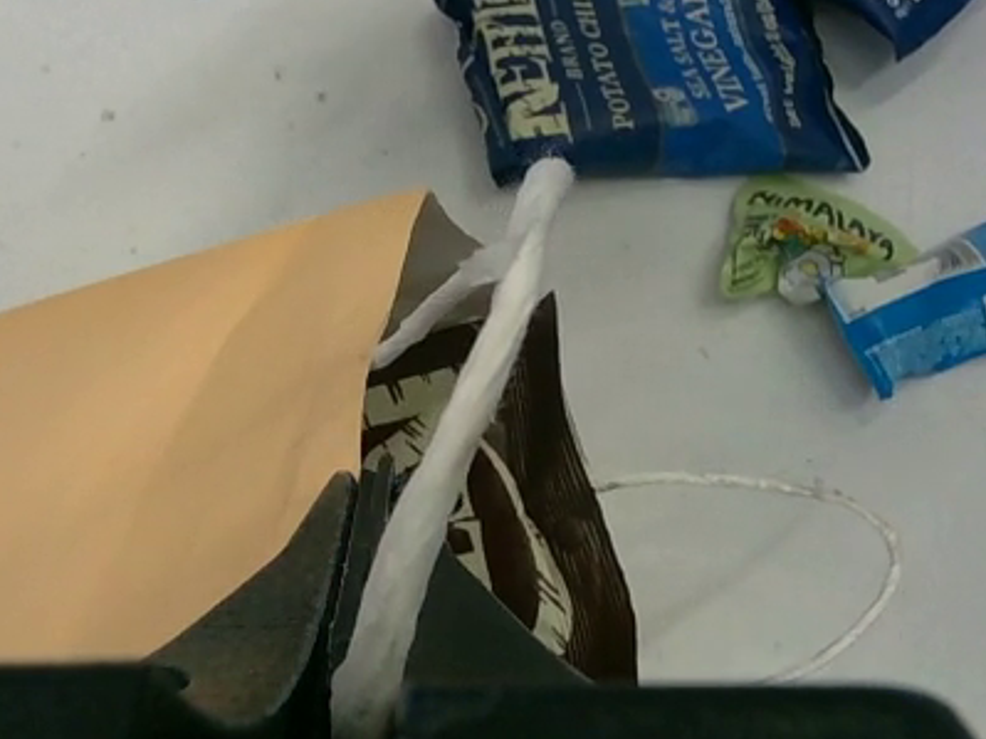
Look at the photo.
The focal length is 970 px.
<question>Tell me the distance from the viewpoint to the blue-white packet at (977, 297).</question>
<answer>0.450 m</answer>
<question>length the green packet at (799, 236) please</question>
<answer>0.093 m</answer>
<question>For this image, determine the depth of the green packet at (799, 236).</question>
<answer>0.449 m</answer>
